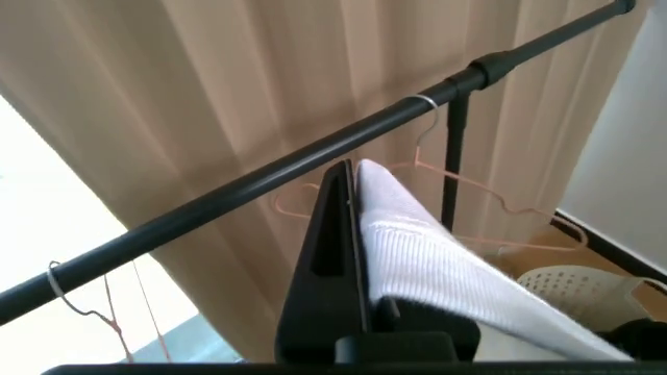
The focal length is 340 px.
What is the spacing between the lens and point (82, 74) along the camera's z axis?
0.42 m

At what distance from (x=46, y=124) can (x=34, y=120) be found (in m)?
0.01

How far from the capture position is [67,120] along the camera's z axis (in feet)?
1.41

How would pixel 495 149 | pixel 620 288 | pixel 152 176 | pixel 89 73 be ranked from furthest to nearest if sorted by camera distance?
1. pixel 620 288
2. pixel 495 149
3. pixel 152 176
4. pixel 89 73

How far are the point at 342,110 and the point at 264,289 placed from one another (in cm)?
46.5

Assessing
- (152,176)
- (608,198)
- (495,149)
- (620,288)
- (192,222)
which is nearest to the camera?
(192,222)

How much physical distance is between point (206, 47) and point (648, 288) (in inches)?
71.84

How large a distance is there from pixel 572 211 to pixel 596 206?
0.11 metres

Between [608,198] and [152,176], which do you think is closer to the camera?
[152,176]

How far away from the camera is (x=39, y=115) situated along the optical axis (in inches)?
16.08

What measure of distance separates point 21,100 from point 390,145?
590 mm

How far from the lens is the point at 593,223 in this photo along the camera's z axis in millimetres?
1463

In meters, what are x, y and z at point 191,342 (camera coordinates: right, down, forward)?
(-0.429, 0.478, 1.057)

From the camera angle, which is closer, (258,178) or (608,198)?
(258,178)

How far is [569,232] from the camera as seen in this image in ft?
5.13

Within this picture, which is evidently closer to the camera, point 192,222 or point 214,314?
point 192,222

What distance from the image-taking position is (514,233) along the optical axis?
1432 millimetres

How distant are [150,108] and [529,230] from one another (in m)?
1.59

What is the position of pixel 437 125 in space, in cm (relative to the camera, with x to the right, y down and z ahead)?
(24.0, -14.0, 76.1)

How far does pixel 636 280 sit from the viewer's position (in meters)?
1.00

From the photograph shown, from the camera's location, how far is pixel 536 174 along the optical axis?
1.20m

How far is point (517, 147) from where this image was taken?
0.99 metres

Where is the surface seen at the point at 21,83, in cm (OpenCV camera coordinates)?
(-35.1, -11.9, 38.9)
